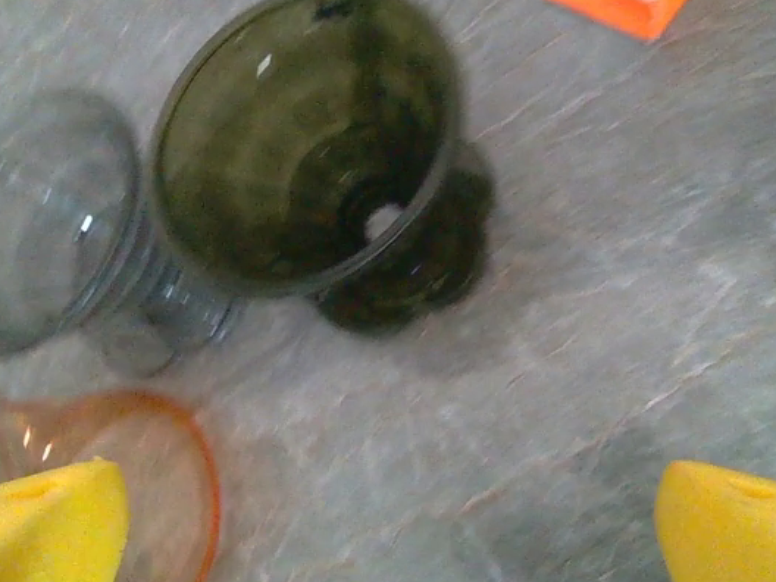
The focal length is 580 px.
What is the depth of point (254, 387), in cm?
24.5
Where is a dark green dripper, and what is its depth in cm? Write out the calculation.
Position in the image: (316, 174)
Edge pixels: (262, 4), (366, 332)
Size in the image = sqrt((366 - 262)**2 + (332 - 4)**2) = 344 px
Physical size ~ 12.3 cm
Depth = focal length * physical size / size in the image = 580 * 12.3 / 344 = 20.7 cm
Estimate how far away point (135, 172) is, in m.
0.19
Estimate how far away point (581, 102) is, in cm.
23.1
